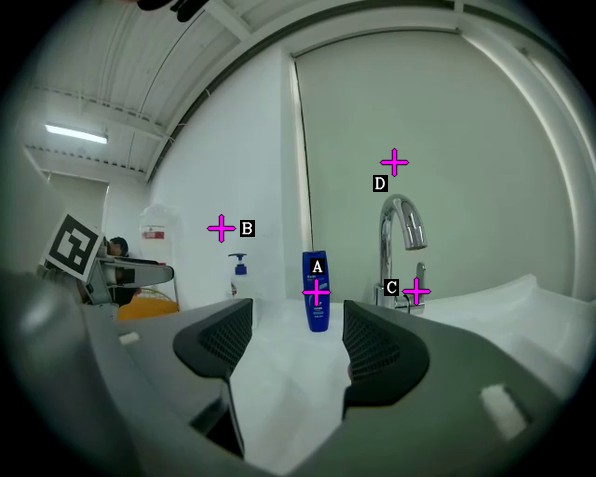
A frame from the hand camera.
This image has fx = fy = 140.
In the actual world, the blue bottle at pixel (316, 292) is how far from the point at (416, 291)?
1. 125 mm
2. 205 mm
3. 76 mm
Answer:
2.
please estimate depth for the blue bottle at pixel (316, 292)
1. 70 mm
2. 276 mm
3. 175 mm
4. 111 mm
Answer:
2.
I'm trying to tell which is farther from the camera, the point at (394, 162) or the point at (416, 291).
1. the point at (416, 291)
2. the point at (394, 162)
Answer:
2.
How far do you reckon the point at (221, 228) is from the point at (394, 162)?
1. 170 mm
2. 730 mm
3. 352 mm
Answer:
2.
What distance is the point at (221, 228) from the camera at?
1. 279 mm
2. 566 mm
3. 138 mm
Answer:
2.
